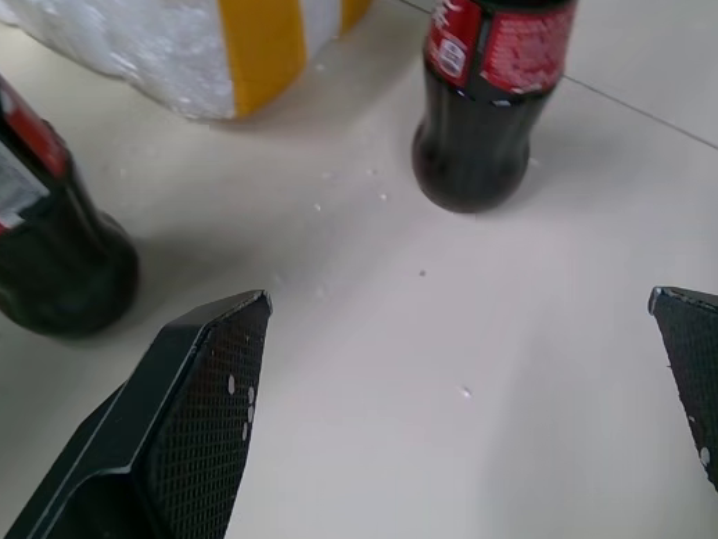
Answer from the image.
Estimate the camera's range to the surface at (452,241).
A: 272 mm
B: 895 mm
C: 1625 mm
D: 493 mm
A
the surface at (453,209) further from lens than the surface at (494,423)
A: No
B: Yes
B
Is the surface at (234,124) or is the surface at (441,273) the farther one from the camera?
A: the surface at (441,273)
B: the surface at (234,124)
B
Work out how far the surface at (494,200) is from the camera's viewpoint.
A: 130 mm
B: 567 mm
C: 271 mm
D: 1187 mm
C
I'd like the distance from the camera to the surface at (264,71).
A: 505 mm
B: 157 mm
C: 282 mm
C
